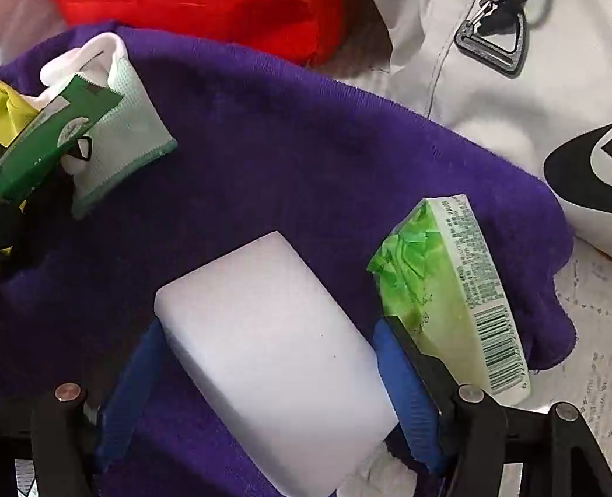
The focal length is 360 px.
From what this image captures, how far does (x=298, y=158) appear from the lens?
0.18m

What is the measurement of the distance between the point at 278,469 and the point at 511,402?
73 mm

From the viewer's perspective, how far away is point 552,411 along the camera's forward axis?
0.07 metres

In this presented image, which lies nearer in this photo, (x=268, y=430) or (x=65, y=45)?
(x=268, y=430)

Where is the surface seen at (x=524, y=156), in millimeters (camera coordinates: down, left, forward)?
(-41, -105, 144)

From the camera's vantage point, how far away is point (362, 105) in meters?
0.16

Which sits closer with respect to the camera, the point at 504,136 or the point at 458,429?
the point at 458,429

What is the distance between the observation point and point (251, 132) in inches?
7.23

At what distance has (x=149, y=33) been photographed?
0.18 metres

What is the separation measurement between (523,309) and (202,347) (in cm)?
12.0

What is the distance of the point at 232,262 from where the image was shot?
121 mm

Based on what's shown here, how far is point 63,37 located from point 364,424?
29.6 cm

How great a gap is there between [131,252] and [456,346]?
14.4 cm

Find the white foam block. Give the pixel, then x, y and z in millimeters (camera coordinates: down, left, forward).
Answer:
(272, 354), at (33, 10, 108)

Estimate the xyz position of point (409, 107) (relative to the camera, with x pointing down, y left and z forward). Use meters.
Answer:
(-0.072, -0.055, 0.172)

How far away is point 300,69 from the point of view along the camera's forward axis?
16.5 cm

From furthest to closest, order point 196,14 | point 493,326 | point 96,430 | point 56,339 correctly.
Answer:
point 196,14
point 56,339
point 493,326
point 96,430

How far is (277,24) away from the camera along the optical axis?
0.17m
